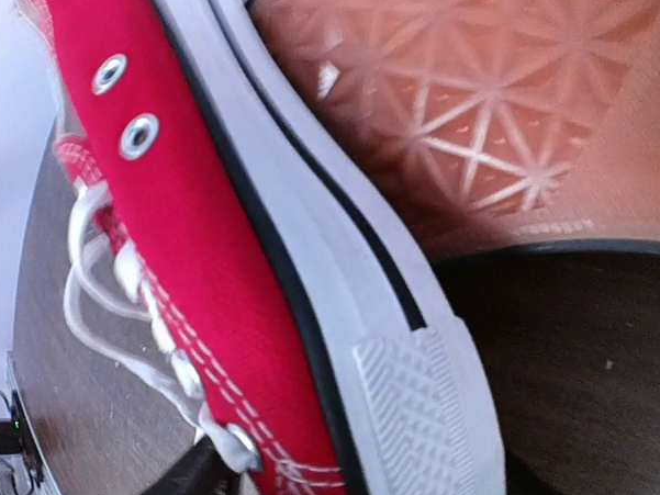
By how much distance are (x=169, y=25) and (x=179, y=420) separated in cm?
19.4

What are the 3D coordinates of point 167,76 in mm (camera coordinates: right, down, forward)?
(-31, -32, 61)

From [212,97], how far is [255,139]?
1.3cm

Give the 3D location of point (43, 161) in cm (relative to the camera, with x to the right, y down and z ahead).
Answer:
(-49.0, -14.2, 49.4)

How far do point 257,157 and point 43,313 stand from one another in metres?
0.480

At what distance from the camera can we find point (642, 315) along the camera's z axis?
0.079 metres

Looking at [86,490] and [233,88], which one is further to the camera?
[86,490]

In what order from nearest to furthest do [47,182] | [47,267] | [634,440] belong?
[634,440] → [47,267] → [47,182]

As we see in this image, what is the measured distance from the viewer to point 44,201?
0.436 metres

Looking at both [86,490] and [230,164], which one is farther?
[86,490]

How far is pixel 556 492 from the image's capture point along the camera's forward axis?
0.052 meters

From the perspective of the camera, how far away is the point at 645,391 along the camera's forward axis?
0.075 m

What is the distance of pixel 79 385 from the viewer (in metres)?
0.277

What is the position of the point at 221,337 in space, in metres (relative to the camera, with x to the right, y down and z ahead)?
(-0.016, 0.013, 0.053)

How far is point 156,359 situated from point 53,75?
0.652m

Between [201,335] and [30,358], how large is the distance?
0.580 m

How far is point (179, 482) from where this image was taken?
0.204 ft

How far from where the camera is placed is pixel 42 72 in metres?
0.495

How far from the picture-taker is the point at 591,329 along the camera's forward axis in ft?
0.288

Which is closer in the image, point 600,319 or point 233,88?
point 233,88

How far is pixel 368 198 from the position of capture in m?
0.064

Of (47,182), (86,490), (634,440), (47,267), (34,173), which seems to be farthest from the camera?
(34,173)
